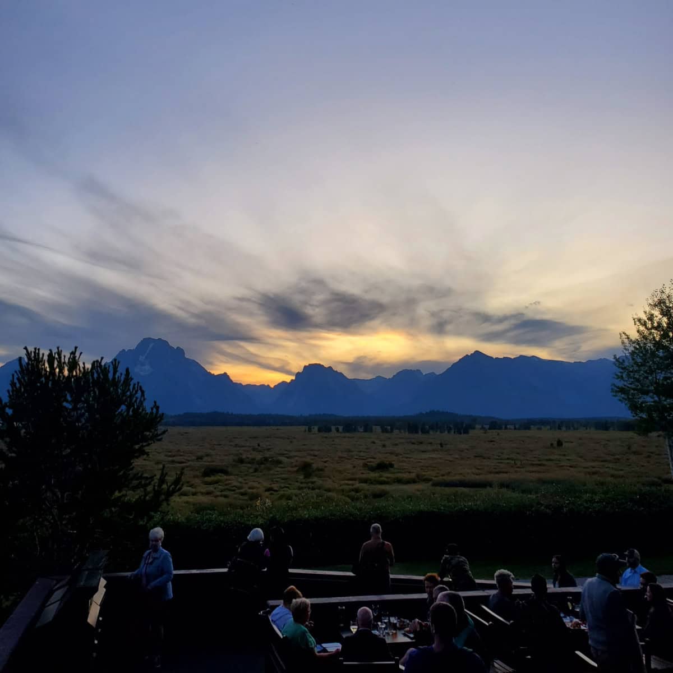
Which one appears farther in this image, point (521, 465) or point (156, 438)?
point (521, 465)

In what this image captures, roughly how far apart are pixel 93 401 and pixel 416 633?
7677 mm

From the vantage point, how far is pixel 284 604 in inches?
263

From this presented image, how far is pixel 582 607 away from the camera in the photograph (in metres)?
5.93

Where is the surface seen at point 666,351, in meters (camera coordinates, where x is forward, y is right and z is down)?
(27.81, 17.35, 0.81)

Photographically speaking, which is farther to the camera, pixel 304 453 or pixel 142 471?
pixel 304 453

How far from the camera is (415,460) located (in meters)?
62.2

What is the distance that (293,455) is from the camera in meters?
69.7

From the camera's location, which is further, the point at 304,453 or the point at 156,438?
the point at 304,453

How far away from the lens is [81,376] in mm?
11000

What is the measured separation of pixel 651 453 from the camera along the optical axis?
69500 millimetres

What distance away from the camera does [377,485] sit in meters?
38.8

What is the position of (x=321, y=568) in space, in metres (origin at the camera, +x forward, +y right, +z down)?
(17.09, -0.48, 7.49)

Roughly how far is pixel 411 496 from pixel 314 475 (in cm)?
1656

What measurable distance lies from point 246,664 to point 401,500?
1951 centimetres

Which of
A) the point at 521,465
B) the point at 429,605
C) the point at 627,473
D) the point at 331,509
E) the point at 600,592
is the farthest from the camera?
the point at 521,465

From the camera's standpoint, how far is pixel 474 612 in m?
7.83

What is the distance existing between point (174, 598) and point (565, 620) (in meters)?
6.45

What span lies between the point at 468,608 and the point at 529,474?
40.5 meters

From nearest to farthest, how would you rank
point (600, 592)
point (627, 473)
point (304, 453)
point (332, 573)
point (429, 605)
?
point (600, 592), point (429, 605), point (332, 573), point (627, 473), point (304, 453)

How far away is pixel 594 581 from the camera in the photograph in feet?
18.5

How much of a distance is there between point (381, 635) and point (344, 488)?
29.4 m

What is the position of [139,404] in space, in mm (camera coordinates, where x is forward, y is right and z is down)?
(11461, -4271, 1464)
